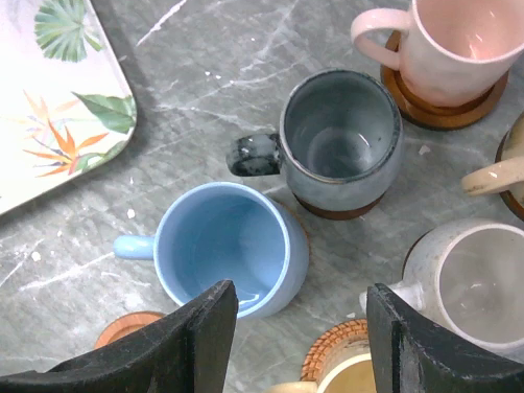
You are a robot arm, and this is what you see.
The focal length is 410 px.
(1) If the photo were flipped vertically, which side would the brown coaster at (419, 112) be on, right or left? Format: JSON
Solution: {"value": "right"}
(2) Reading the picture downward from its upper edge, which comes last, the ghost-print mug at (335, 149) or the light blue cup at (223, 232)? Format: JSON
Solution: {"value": "the light blue cup"}
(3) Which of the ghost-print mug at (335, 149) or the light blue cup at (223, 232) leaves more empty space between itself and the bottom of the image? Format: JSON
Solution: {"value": "the ghost-print mug"}
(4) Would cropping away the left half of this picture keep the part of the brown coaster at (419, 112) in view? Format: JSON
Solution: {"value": "yes"}
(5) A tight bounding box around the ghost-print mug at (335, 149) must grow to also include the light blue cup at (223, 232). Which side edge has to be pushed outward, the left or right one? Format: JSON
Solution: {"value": "left"}
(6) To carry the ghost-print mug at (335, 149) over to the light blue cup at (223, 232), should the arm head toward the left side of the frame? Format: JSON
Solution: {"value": "yes"}
